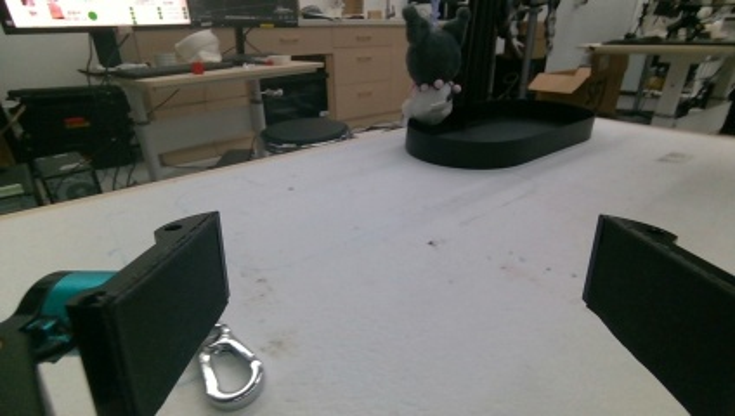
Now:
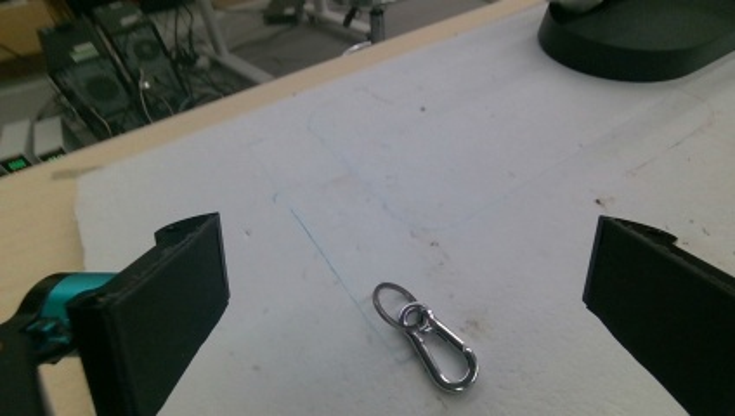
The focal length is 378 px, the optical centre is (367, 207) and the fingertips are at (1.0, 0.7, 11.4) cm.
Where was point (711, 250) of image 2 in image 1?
[526, 271]
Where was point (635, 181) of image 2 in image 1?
[466, 228]
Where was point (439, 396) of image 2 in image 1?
[211, 413]
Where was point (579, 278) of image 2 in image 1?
[400, 299]
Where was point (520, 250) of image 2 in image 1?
[347, 281]
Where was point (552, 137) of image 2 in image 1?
[400, 203]
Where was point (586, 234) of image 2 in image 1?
[413, 267]
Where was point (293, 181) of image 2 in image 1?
[139, 239]
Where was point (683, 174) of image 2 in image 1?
[508, 222]
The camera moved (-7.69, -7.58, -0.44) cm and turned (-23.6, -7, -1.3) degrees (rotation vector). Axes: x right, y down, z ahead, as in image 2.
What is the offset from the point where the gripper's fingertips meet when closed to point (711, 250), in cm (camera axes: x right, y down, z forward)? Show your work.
In image 1: (526, 271)
Lens distortion: small
With the camera's turn undone = (526, 271) rotated by (23.6, 7, 1.3) degrees = (587, 116)
Parallax in y = 116 - 250 = -134 px
Pixels from centre = 116 - 207 = -91 px
Depth = (focal length * move down - pixels from centre * move ahead) / parallax = (378 * (-7.58) - (-91) * (-0.44)) / (-134) = (-2865.24 - 40.04) / (-134) = -2905.28 / (-134) = 21.7 cm
Right of the camera: about 20.0 cm
Down from the camera: about 2.5 cm
Offset = (right, down, depth) - fingertips = (20.0, 2.5, 21.7) - (1.0, 0.7, 11.4) = (19.0, 1.8, 10.3) cm
Is that point where the fingertips would close? no
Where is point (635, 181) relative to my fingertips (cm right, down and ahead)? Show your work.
In image 1: (466, 228)
Lens distortion: small
With the camera's turn undone = (466, 228) rotated by (23.6, 7, 1.3) degrees = (528, 67)
Parallax in y = 67 - 181 = -114 px
Pixels from centre = 67 - 207 = -140 px
Depth = (focal length * move down - pixels from centre * move ahead) / parallax = (378 * (-7.58) - (-140) * (-0.44)) / (-114) = (-2865.24 - 61.6) / (-114) = -2926.84 / (-114) = 25.7 cm
Right of the camera: about 18.4 cm
Down from the camera: about -1.8 cm
Offset = (right, down, depth) - fingertips = (18.4, -1.8, 25.7) - (1.0, 0.7, 11.4) = (17.4, -2.5, 14.3) cm
Is that point where the fingertips would close? no
